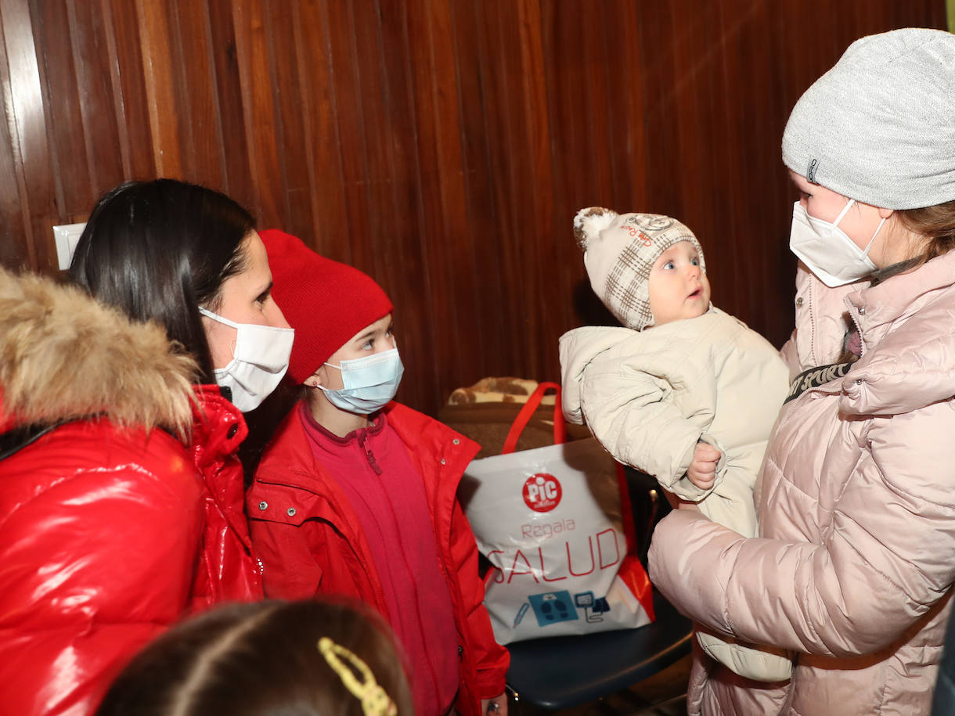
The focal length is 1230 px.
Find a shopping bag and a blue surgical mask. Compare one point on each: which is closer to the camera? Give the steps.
Shopping bag: pixel (556, 535), depth ≈ 219.0 cm
Blue surgical mask: pixel (367, 382), depth ≈ 190.0 cm
Comparison: 190.0 < 219.0
Answer: blue surgical mask
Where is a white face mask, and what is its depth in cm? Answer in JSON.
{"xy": [254, 361], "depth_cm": 164.3}
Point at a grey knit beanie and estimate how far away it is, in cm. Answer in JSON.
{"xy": [891, 120], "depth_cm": 149.2}
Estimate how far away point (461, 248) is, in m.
2.526
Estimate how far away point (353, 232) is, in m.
2.356
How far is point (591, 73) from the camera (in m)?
2.701
